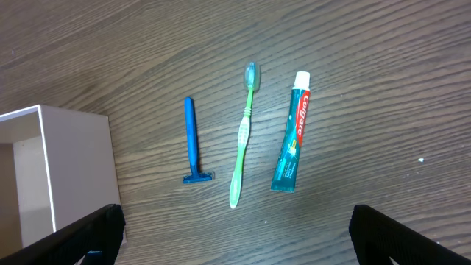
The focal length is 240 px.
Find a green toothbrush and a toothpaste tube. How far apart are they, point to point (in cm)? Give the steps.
Green toothbrush: pixel (252, 69), depth ≈ 30.1 cm
Toothpaste tube: pixel (283, 182), depth ≈ 28.7 cm
Offset in the image plane ≈ 14.4 cm
Depth offset = 30.1 − 28.7 = 1.4 cm
Total distance = √(offset in the image plane² + depth offset²) = √(14.4² + 1.4²) = 14.5 cm
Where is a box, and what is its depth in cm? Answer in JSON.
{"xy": [59, 182], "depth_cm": 26.9}
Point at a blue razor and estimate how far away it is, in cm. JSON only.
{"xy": [199, 177], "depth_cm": 31.3}
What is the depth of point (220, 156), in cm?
31.9
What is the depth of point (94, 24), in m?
0.377
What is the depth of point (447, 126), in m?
0.267
